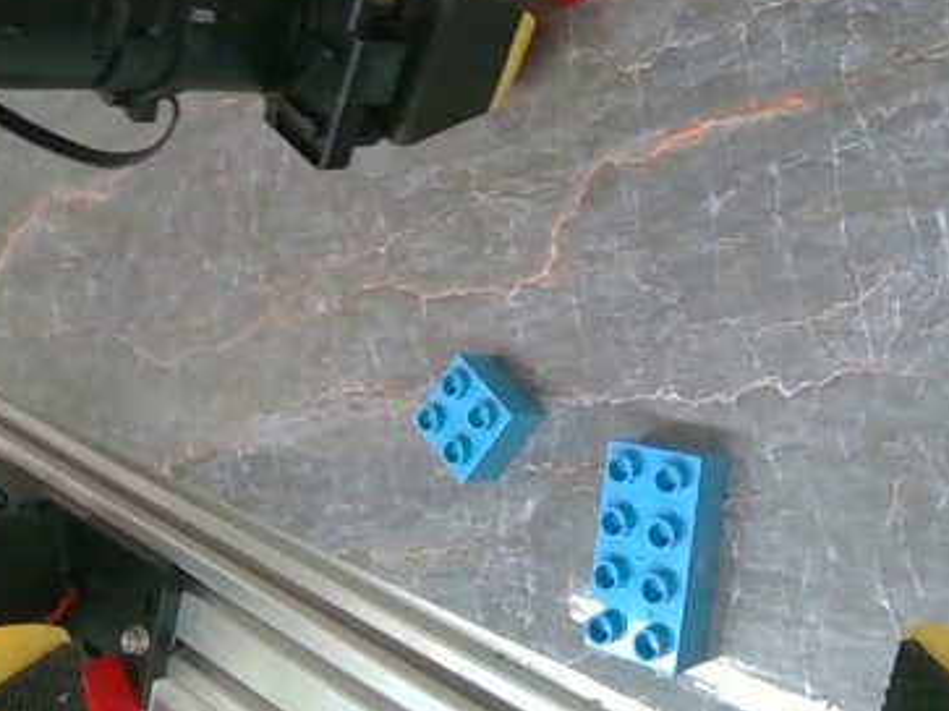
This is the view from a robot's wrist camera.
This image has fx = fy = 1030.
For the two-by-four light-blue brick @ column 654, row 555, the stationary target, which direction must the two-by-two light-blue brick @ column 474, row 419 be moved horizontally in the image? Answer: Right.
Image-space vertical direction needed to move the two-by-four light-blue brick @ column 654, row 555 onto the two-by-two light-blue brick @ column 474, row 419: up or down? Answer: Up.
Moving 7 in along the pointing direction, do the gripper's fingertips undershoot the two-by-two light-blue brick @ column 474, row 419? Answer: Yes.
